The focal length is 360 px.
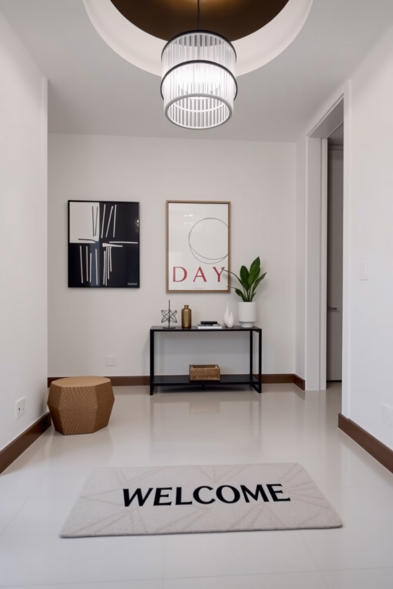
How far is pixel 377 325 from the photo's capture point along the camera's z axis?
231cm

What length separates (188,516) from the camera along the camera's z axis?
162 cm

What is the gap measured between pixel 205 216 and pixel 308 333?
1.66 meters

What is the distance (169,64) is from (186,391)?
2.90 metres

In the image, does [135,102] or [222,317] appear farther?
[222,317]

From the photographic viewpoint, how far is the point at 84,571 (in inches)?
51.1

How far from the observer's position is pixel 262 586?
4.06 ft

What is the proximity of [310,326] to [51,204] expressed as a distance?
303 centimetres

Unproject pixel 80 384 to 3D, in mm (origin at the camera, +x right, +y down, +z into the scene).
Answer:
(-835, 650, 2629)

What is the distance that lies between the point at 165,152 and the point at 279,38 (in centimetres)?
173

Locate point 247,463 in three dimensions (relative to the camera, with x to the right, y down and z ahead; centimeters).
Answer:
(30, 100, 215)

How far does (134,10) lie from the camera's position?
2.51 m

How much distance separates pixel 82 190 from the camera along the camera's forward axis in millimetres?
3934

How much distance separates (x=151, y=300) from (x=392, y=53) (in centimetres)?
289

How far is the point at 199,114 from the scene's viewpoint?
2.52 metres

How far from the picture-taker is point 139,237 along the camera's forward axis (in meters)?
3.96

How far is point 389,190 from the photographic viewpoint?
2199mm

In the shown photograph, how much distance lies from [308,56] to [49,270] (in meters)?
3.04

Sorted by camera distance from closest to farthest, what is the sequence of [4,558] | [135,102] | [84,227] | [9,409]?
1. [4,558]
2. [9,409]
3. [135,102]
4. [84,227]

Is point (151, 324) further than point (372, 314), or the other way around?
point (151, 324)

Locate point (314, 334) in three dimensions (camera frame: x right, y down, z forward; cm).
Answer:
(123, 41, 380)

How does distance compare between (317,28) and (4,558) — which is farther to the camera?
(317,28)

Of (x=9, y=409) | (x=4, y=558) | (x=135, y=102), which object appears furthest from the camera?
(x=135, y=102)
